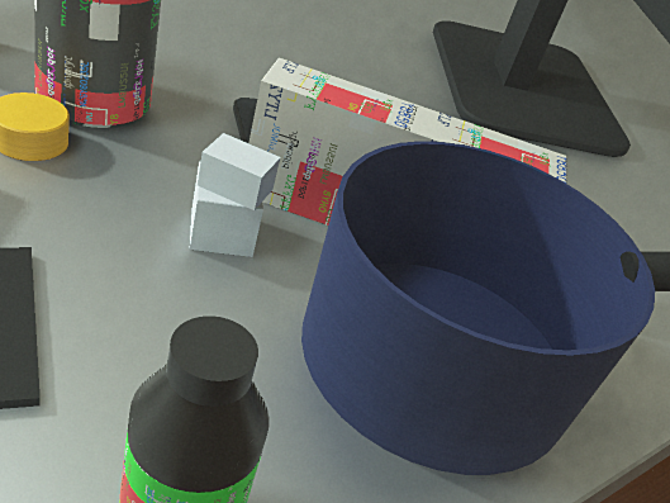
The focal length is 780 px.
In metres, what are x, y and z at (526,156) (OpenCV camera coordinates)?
(0.120, -0.059, 0.493)

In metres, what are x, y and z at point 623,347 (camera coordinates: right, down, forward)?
(0.135, 0.045, 0.365)

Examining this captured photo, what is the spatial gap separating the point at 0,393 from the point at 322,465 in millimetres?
157

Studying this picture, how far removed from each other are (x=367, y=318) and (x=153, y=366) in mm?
119

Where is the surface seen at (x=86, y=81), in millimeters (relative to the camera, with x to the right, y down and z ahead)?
(-167, -114, 530)

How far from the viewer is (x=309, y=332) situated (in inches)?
16.78

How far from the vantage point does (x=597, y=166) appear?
70.5 cm

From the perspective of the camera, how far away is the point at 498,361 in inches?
13.49

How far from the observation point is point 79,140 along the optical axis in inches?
21.37

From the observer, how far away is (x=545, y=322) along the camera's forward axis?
0.492 metres

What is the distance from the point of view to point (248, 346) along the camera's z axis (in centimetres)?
26.7

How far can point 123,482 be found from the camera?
0.296 m

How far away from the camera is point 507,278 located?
50.7cm

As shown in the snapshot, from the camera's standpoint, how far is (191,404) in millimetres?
260

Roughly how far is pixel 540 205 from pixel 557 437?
0.463ft
